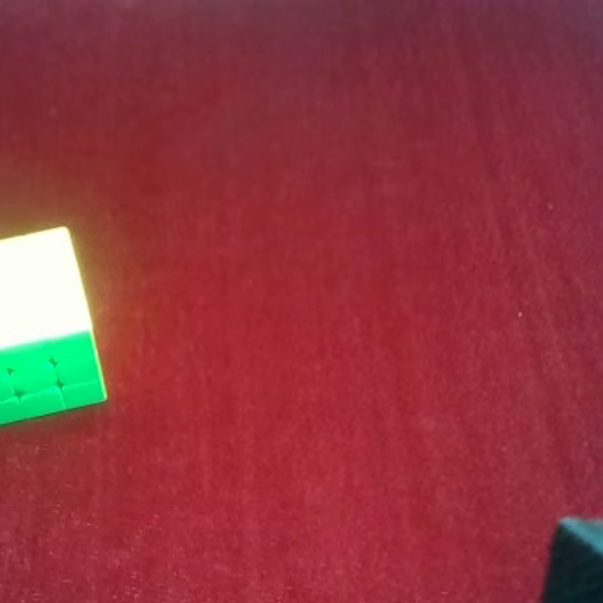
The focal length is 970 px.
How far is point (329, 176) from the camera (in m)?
0.497
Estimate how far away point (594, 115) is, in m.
0.512
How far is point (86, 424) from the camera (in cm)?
42.3
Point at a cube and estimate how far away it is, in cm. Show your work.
Location: (19, 324)
Endpoints: (0, 239), (38, 415)
Span in pixels = √((38 - 0)² + (415 - 239)²) = 180 px
Physical span ≈ 7.5 cm
Distance from the camera = focal length · physical span / span in pixels = 970 · 7.5 / 180 = 40.4 cm
